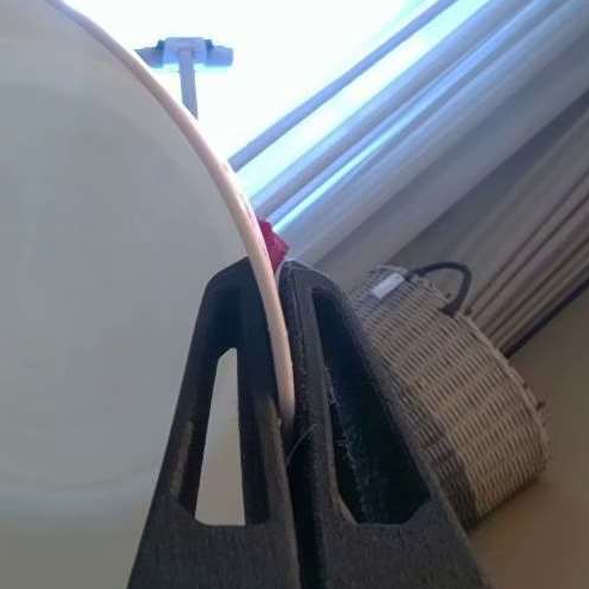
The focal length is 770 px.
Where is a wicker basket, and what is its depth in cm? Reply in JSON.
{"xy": [461, 393], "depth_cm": 123.7}
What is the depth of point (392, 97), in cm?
165.7
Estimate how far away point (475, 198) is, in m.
1.707
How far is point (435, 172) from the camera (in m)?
1.687
